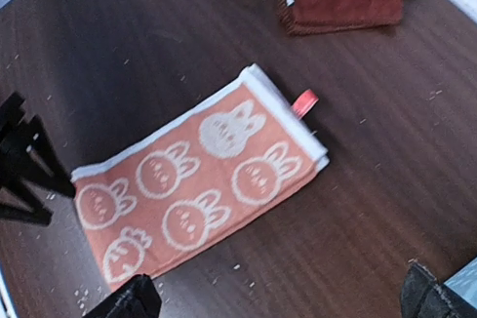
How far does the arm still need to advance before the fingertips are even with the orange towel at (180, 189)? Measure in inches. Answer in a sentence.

The orange towel at (180, 189) lies ahead of the gripper tips, along the gripper axis, by 7.5 in.

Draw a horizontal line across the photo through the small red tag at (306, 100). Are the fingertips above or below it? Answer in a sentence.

The fingertips appear below the small red tag at (306, 100) in the photo.

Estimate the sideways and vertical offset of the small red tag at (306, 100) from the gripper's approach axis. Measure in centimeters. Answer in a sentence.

The sideways and vertical offset from the gripper's axis to the small red tag at (306, 100) is 2.8 cm right and 2.9 cm down.

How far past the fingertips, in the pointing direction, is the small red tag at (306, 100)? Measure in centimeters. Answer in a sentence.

The axial distance from the jaws to the small red tag at (306, 100) is 24.7 cm.

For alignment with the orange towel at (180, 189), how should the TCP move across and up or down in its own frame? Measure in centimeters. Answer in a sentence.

Aligning the claw with the orange towel at (180, 189) in the gripper's frame takes 9.4 cm left and 9.8 cm down.

